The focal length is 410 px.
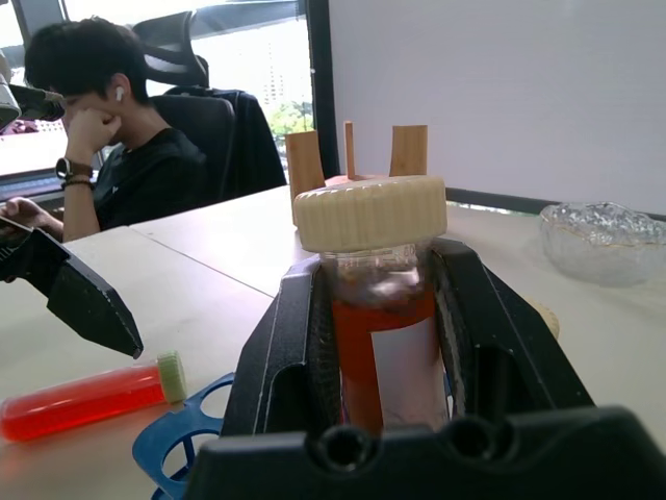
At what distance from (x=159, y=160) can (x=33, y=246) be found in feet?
2.61

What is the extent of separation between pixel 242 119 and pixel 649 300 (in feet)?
2.97

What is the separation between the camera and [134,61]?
0.96 m

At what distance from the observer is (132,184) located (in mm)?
926

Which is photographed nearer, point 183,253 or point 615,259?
point 615,259

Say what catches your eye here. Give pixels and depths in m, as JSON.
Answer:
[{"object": "white label", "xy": [407, 372], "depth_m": 0.089}]

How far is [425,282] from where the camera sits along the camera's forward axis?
89 millimetres

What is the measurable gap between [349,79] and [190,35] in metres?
0.47

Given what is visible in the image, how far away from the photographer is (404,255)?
0.09m

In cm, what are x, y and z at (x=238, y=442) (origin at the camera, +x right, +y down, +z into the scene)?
(-1.3, 2.9, 6.1)

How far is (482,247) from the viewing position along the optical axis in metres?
0.51

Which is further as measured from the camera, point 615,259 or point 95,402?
point 615,259

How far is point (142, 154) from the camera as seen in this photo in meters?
0.96

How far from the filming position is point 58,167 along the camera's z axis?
877mm

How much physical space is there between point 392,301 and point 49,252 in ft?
0.61

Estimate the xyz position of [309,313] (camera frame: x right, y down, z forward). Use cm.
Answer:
(-0.4, 1.2, 7.8)

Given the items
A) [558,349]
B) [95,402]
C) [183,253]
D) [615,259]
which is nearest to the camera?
[558,349]

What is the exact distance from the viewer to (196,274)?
0.47 meters
